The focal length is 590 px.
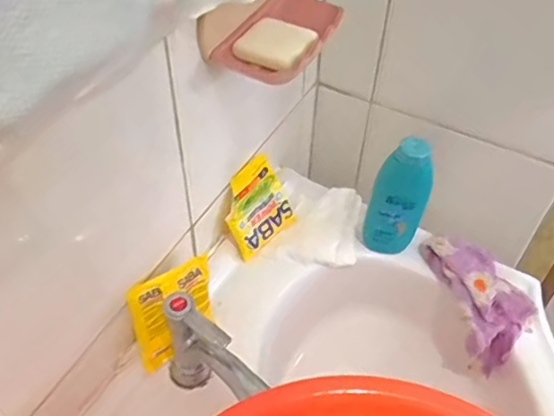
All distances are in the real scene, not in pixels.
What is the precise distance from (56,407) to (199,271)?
182 mm

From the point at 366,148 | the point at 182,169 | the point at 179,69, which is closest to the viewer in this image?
the point at 179,69

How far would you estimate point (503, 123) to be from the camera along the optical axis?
0.692 meters

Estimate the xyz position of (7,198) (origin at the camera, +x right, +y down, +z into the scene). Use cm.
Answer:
(-17.0, -0.6, 37.1)

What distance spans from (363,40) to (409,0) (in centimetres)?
7.1

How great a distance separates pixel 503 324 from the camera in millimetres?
630

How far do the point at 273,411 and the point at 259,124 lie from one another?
346mm

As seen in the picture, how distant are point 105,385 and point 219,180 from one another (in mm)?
238

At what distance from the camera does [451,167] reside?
77.5 centimetres

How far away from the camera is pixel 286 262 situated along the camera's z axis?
27.01 inches

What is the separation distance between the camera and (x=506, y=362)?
2.067 feet

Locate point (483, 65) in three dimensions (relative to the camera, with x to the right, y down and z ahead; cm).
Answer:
(23.5, -16.3, 66.9)

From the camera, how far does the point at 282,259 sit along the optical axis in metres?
0.685

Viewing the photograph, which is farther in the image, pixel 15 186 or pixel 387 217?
pixel 387 217

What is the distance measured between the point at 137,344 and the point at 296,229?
232 millimetres

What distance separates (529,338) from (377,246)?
190 millimetres

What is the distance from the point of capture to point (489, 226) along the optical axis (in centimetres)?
81.2

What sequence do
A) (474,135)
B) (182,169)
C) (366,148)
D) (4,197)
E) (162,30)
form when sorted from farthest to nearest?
(366,148) > (474,135) > (182,169) > (162,30) > (4,197)

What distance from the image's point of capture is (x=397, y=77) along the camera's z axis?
71.4 centimetres

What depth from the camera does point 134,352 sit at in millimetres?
581

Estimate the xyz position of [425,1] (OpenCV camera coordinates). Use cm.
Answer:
(16.5, -22.9, 65.2)

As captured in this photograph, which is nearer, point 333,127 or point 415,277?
point 415,277

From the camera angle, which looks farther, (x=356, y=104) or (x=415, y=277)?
(x=356, y=104)
